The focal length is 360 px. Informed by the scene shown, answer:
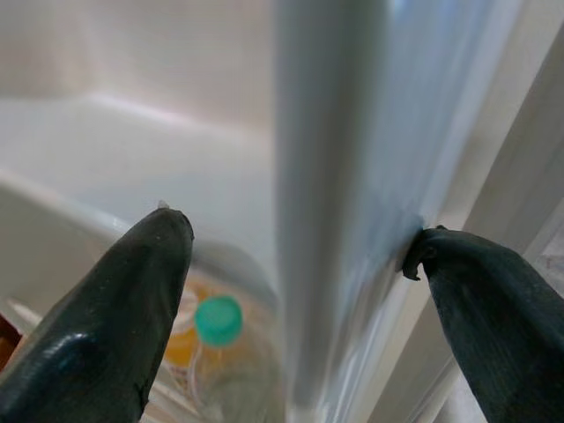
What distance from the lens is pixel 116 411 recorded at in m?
0.063

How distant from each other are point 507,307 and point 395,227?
0.114 ft

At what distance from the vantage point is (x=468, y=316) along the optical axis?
7.8cm

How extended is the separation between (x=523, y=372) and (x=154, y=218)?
0.086 metres

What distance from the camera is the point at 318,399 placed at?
0.110 meters

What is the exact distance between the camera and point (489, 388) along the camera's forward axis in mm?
70

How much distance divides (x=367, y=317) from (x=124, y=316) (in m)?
0.071

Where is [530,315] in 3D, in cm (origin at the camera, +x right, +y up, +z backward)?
(4.6, -1.9, -6.3)

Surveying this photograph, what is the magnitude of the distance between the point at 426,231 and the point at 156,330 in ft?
0.242

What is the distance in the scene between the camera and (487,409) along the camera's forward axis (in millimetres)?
70

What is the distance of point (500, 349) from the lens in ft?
0.225

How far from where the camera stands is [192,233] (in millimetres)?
91

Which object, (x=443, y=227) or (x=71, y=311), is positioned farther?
(x=443, y=227)

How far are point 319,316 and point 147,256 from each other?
0.148 ft

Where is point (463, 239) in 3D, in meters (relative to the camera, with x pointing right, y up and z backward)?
(0.045, -0.007, -0.086)

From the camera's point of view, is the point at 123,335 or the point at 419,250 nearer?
the point at 123,335

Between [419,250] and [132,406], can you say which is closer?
[132,406]

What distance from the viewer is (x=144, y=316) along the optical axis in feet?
0.233

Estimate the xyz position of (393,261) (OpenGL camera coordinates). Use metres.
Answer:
(0.031, -0.014, -0.096)

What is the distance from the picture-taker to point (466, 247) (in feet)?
0.271

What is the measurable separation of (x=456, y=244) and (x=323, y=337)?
4.2 cm
